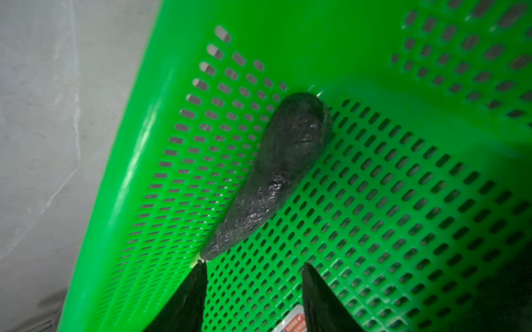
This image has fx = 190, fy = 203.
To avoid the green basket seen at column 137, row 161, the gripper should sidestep right.
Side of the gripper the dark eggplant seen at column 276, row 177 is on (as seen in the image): right
